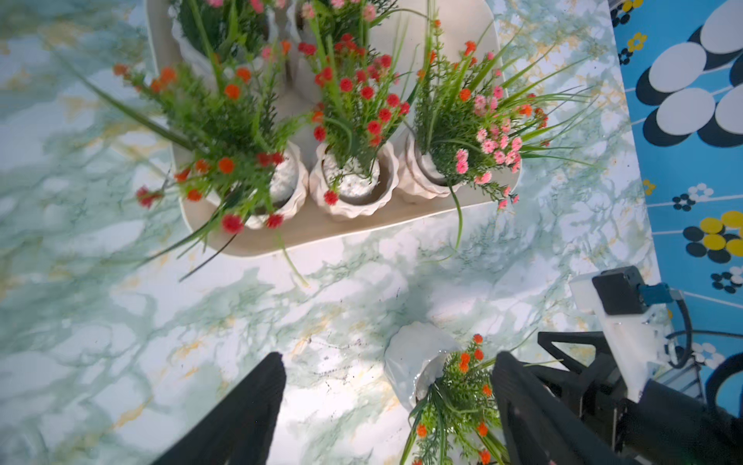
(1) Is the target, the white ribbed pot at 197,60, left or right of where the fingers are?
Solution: Left
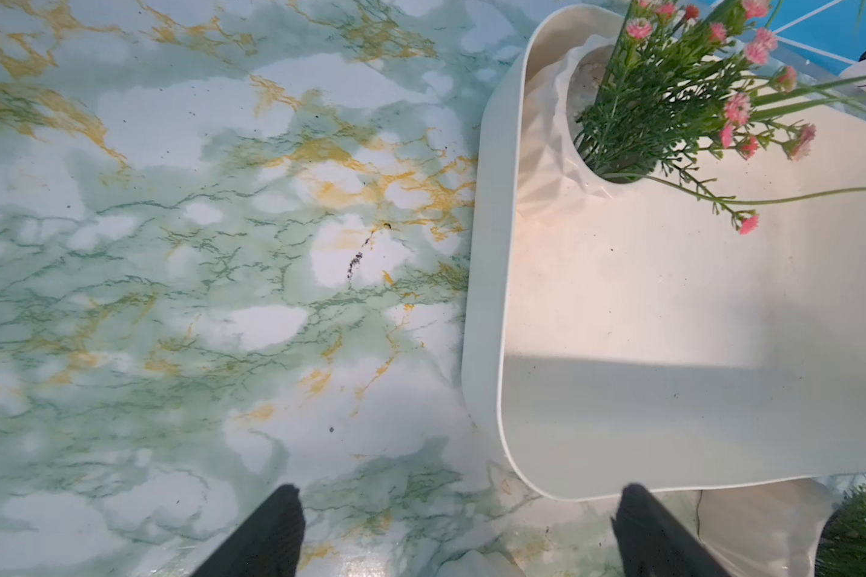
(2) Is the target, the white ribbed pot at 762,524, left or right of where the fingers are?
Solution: Right
